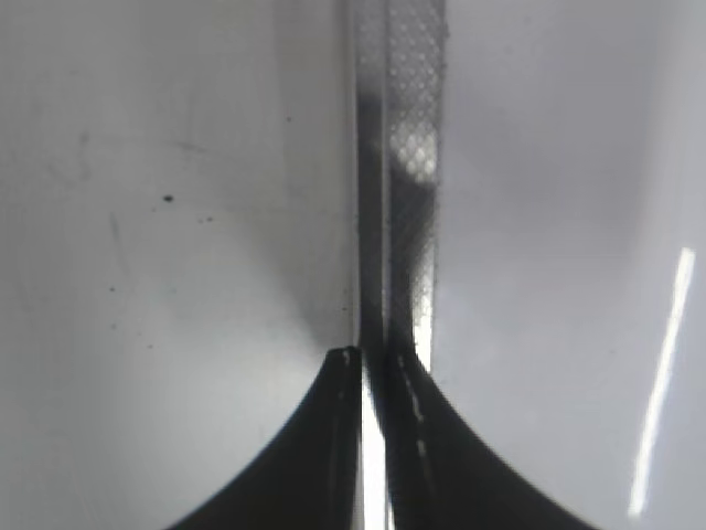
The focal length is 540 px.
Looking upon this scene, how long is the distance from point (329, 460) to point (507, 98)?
0.07m

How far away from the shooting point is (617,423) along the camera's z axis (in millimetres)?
136

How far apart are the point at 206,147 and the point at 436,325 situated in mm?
60

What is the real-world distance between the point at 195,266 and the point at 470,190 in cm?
5.9

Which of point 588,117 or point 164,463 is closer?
point 588,117

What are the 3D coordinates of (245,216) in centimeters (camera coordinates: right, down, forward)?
(-2.2, -0.6, 10.9)

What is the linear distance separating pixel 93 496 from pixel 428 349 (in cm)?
9.0

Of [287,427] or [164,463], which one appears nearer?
[287,427]

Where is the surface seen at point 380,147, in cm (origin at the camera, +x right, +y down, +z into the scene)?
(0.5, -1.9, 10.3)

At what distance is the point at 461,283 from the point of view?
116 mm

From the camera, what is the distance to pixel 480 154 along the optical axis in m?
0.11

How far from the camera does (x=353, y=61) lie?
0.10 meters

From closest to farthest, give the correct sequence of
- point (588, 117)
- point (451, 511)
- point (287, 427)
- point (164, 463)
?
point (451, 511), point (287, 427), point (588, 117), point (164, 463)

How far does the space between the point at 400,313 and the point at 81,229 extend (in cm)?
6.7

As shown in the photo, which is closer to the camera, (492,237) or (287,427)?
(287,427)

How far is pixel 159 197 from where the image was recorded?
108 millimetres

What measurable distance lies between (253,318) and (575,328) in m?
0.07

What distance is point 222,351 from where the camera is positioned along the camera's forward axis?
0.401ft

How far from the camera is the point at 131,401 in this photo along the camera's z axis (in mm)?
126

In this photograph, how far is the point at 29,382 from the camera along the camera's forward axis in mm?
123

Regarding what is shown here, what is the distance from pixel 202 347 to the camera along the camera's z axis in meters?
0.12

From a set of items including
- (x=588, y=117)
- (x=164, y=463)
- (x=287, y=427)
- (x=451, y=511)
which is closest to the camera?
(x=451, y=511)

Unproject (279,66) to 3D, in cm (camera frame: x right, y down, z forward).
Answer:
(-1.4, -3.3, 10.1)
